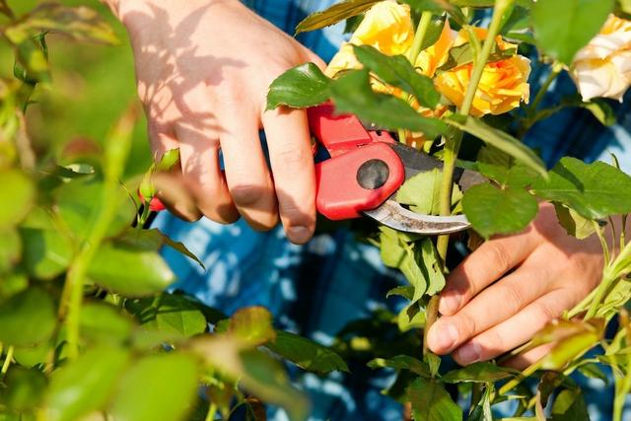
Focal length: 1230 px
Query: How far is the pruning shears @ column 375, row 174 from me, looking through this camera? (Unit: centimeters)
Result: Roughly 53.7 centimetres
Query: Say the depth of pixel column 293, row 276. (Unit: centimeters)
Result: Roughly 78.7 centimetres
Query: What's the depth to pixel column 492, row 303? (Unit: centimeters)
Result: Roughly 58.9 centimetres
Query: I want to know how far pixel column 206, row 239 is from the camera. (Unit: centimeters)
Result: Roughly 79.7 centimetres
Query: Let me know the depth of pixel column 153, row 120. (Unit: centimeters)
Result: Roughly 57.1 centimetres
